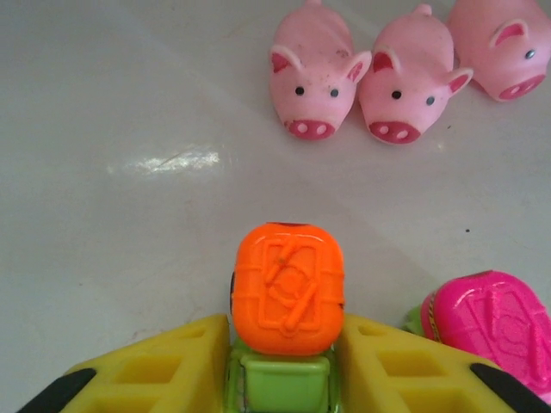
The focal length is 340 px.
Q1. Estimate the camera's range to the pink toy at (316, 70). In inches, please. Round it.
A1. 4in

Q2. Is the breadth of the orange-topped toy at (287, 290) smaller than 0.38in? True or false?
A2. false

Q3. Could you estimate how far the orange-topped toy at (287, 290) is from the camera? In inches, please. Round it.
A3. 3in

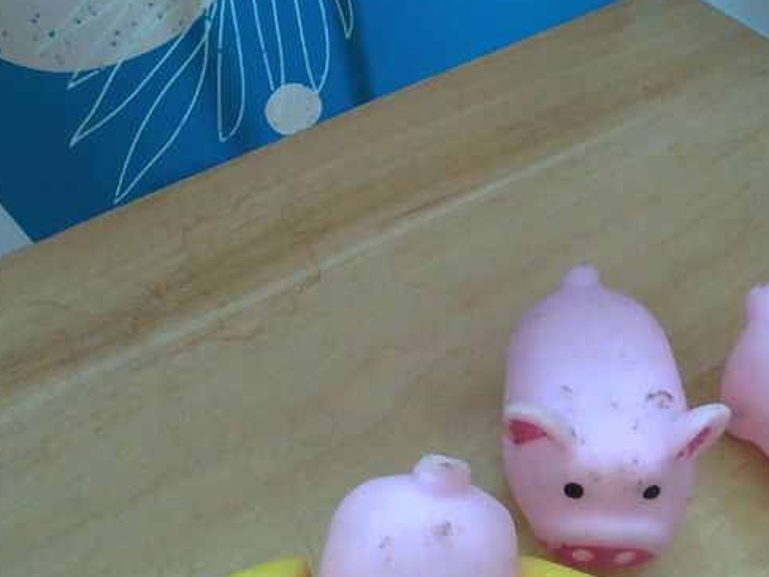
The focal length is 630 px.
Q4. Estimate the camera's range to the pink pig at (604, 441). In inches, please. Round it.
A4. 4in

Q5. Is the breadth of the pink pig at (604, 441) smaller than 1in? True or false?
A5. false

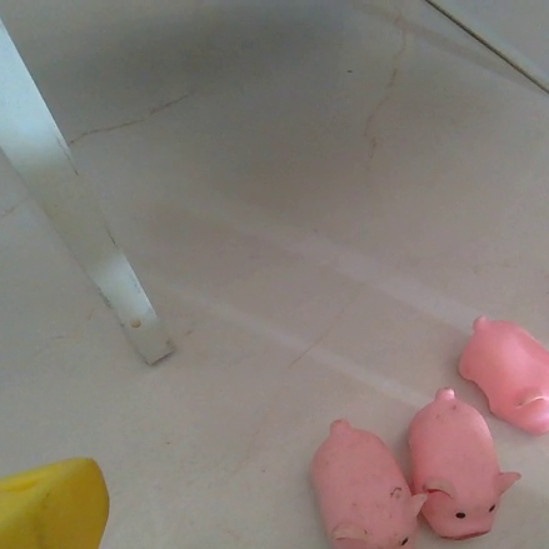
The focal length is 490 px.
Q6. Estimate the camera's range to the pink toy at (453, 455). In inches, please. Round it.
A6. 6in

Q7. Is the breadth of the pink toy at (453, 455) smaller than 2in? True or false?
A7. true

